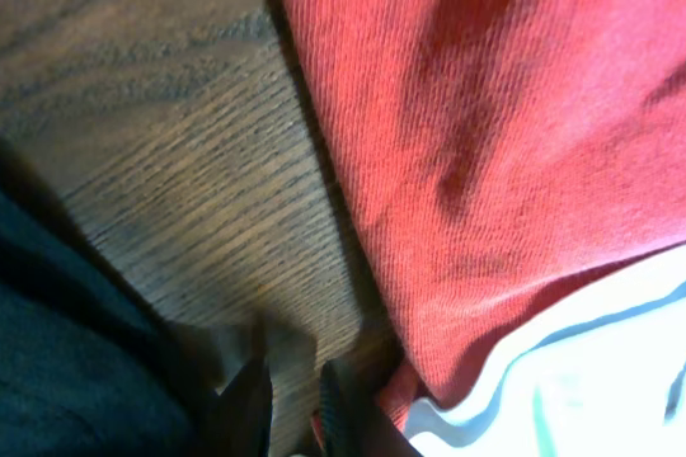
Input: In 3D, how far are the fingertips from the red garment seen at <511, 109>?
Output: Looks like 2.8 inches.
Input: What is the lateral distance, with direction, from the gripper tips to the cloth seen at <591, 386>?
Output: 2.6 inches right.
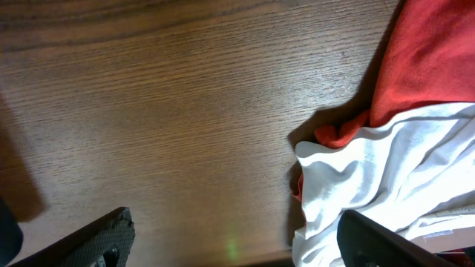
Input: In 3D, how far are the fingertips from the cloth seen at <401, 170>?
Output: Looks like 5.8 inches.
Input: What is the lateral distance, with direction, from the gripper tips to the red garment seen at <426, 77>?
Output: 4.6 inches right.
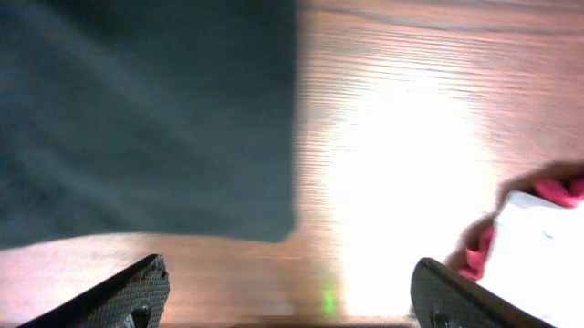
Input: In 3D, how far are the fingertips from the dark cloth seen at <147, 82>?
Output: Looks like 4.5 inches.
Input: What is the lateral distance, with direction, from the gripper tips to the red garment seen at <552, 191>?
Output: 6.6 inches right.
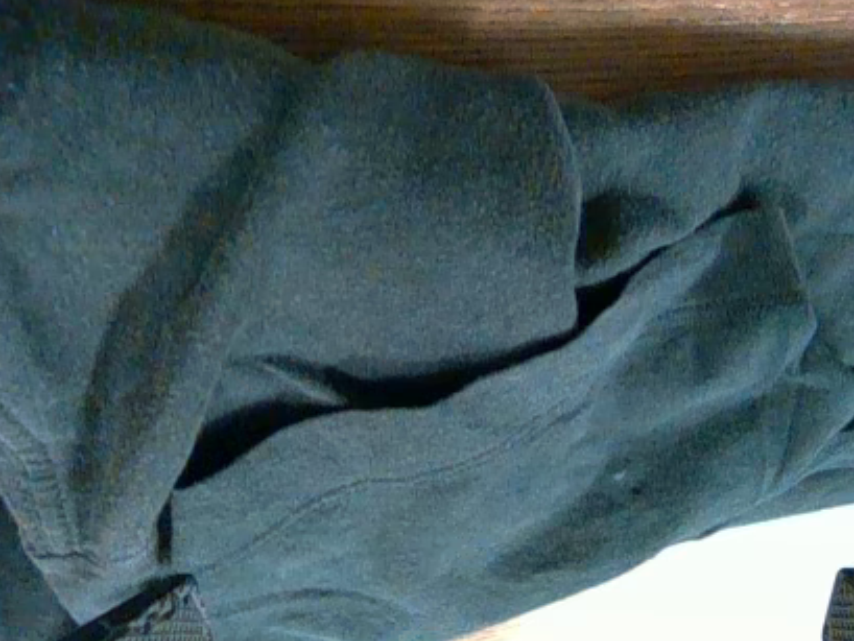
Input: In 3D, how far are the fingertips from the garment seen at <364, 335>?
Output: Looks like 3.0 inches.
